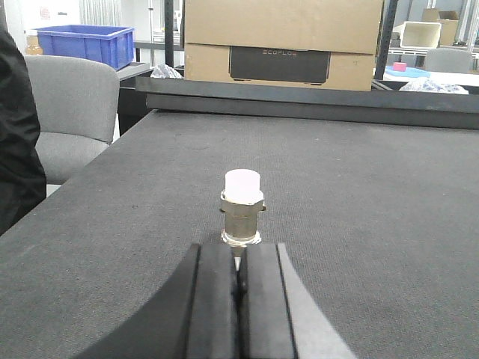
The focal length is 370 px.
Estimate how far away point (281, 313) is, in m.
0.077
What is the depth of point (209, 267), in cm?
9.2
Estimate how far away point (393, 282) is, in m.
0.349
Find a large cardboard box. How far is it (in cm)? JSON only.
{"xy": [283, 43], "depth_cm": 87.0}
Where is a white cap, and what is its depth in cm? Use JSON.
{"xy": [242, 182], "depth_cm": 32.5}
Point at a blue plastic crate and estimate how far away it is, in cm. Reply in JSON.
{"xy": [108, 45], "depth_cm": 145.4}
